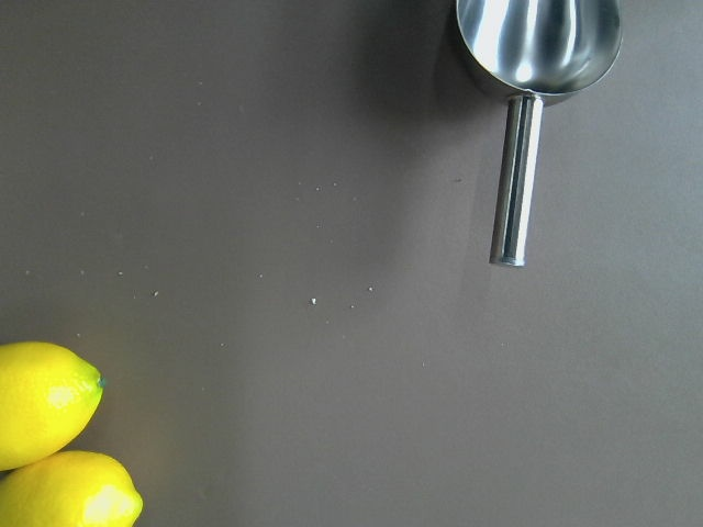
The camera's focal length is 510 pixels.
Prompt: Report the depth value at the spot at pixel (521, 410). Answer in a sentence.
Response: The range from the camera to the spot at pixel (521, 410) is 345 millimeters.

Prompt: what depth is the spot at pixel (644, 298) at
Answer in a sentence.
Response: The camera sees the spot at pixel (644, 298) at a depth of 345 millimeters.

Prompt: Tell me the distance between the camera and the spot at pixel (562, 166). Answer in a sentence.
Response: The estimated depth of the spot at pixel (562, 166) from the camera is 333 millimeters.

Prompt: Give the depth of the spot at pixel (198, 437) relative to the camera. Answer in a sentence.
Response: Looking through the camera, the spot at pixel (198, 437) is about 328 millimeters away.

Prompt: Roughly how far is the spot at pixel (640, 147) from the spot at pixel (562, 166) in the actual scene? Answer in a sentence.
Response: The distance of the spot at pixel (640, 147) from the spot at pixel (562, 166) is about 55 millimeters.

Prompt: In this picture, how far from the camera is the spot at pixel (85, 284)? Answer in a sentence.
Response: The spot at pixel (85, 284) appears at a camera distance of 314 millimeters.

